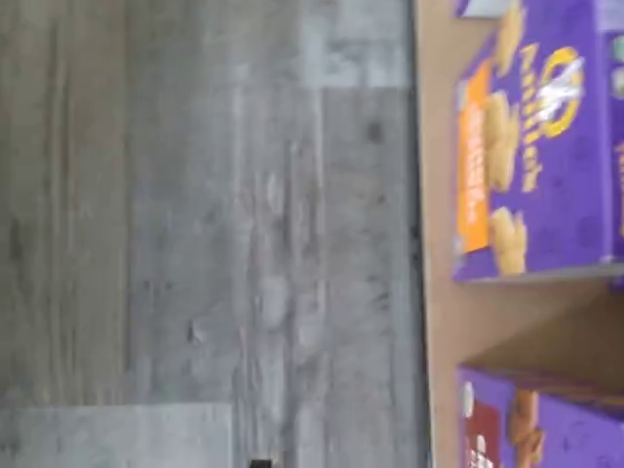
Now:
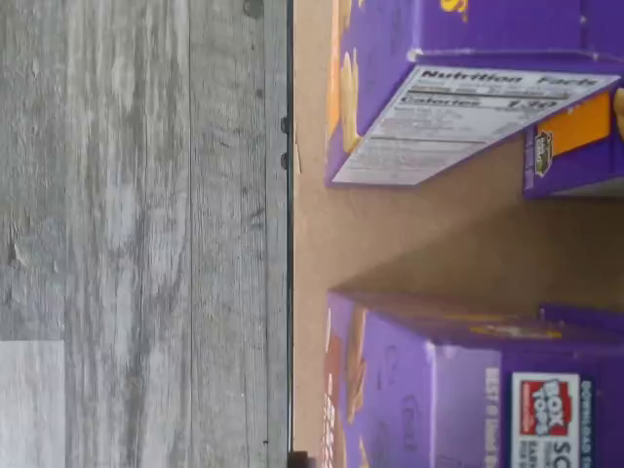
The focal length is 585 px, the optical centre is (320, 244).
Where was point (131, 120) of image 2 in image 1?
[281, 225]
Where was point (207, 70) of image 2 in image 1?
[340, 184]
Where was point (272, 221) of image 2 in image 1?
[395, 304]
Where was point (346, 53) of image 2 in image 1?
[503, 207]
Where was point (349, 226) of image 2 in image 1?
[472, 313]
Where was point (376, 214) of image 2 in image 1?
[494, 303]
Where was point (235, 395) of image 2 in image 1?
[368, 448]
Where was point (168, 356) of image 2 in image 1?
[313, 415]
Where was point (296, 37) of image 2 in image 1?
[426, 167]
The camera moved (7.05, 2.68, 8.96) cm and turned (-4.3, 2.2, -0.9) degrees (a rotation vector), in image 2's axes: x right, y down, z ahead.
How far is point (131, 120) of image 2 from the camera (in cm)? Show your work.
Match in image 1: (281, 225)
Lens distortion: small
With the camera's turn undone = (281, 225) rotated by (4.3, -2.2, 0.9) degrees = (259, 180)
Parallax in x = 259 - 131 = 128 px
Pixels from centre = 259 - 320 = -61 px
Depth = (focal length × move right - pixels from centre × move ahead) / parallax = (585 × 7.05 - (-61) × 8.96) / 128 = (4124.25 - (-546.56)) / 128 = 4670.81 / 128 = 36.5 cm
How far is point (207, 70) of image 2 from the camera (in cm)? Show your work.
Match in image 1: (340, 184)
Lens distortion: small
With the camera's turn undone = (340, 184) rotated by (4.3, -2.2, 0.9) degrees = (319, 139)
Parallax in x = 319 - 207 = 112 px
Pixels from centre = 319 - 320 = -1 px
Depth = (focal length × move right - pixels from centre × move ahead) / parallax = (585 × 7.05 - (-1) × 8.96) / 112 = (4124.25 - (-8.96)) / 112 = 4133.21 / 112 = 36.9 cm
